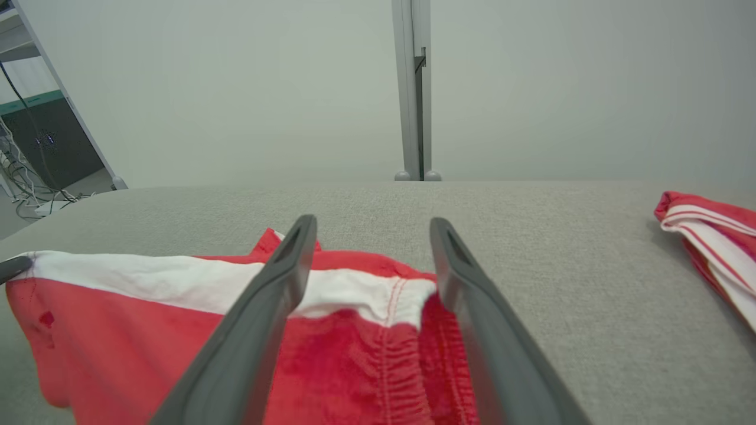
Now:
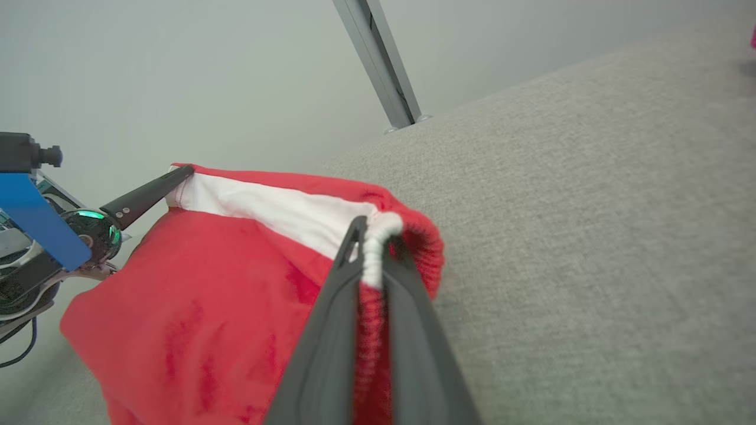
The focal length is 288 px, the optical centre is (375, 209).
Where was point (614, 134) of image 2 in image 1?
[564, 237]
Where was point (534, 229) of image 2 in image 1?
[507, 275]
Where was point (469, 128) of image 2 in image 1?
[477, 201]
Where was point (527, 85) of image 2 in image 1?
[522, 186]
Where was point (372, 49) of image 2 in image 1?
[411, 108]
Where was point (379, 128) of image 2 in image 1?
[393, 168]
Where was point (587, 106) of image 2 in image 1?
[555, 215]
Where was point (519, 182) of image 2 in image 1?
[504, 247]
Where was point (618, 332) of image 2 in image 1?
[538, 333]
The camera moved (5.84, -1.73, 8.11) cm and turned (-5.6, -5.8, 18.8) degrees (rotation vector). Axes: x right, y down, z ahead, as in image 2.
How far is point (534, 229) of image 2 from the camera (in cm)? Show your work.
Same point in image 1: (507, 275)
Lens distortion: small
With the camera's turn undone = (507, 275) rotated by (5.6, 5.8, -18.8) degrees = (553, 197)
Disparity in y = 197 - 229 = -32 px
Pixels from centre = 197 - 209 = -12 px
Depth = (focal length × move down - pixels from centre × move ahead) / disparity = (288 × (-1.73) - (-12) × 8.11) / (-32) = (-498.24 - (-97.32)) / (-32) = -400.92 / (-32) = 12.5 cm
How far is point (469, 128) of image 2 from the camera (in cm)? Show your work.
Same point in image 1: (477, 201)
Lens distortion: small
With the camera's turn undone = (477, 201) rotated by (5.6, 5.8, -18.8) degrees = (499, 133)
Disparity in x = 499 - 469 = 30 px
Pixels from centre = 499 - 375 = 124 px
Depth = (focal length × move right - pixels from centre × move ahead) / disparity = (288 × 5.84 - 124 × 8.11) / 30 = (1681.92 - 1005.64) / 30 = 676.28 / 30 = 22.5 cm
